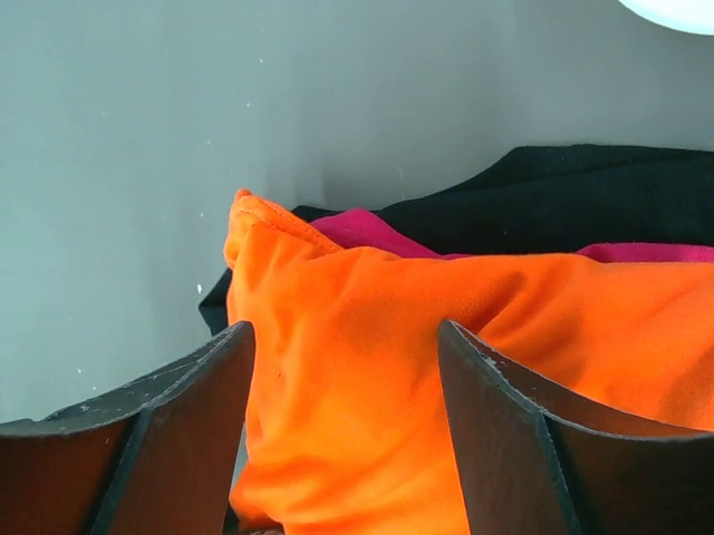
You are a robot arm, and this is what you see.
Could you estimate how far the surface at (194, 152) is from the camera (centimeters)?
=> 29.9 cm.
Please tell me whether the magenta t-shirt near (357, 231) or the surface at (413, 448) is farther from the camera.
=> The magenta t-shirt near (357, 231).
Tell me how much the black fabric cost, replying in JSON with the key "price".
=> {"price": "can't tell from the photo"}
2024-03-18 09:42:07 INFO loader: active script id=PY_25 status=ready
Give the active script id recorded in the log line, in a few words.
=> PY_25
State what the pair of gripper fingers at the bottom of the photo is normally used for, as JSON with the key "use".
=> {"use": "grasping and holding objects"}
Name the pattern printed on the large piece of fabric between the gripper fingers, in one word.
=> Plain
